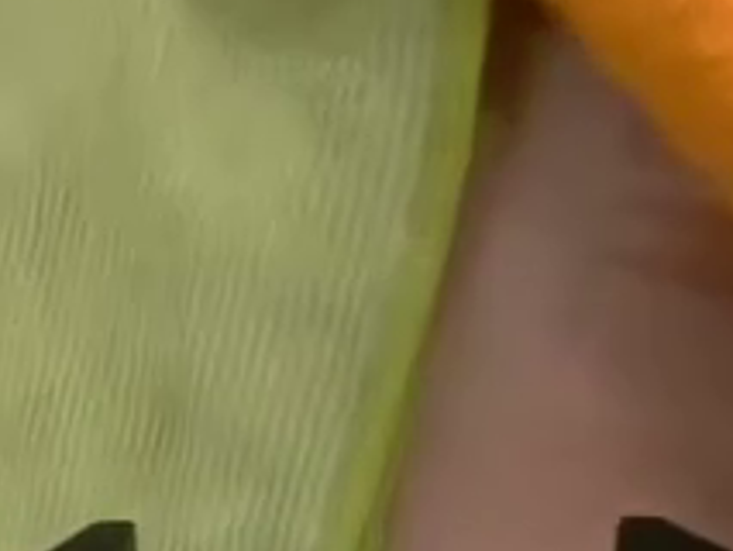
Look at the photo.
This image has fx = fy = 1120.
The spot at pixel <283, 504> from the spot at pixel <390, 521>, distance, in cm?
=> About 1.5 cm apart.
Depth estimate for the spot at pixel <252, 483>, please. I need it in cm.
=> The spot at pixel <252, 483> sits about 14.9 cm away.
How far does the spot at pixel <407, 301> lie from the point of view of this shot, in cm?
=> Depth: 13.9 cm.
Distance of the spot at pixel <283, 504> from the lens, in cm?
=> Around 14.7 cm.
What distance is there between the spot at pixel <252, 483> and the spot at pixel <407, 301>, in cm?
=> Somewhere around 3.3 cm.
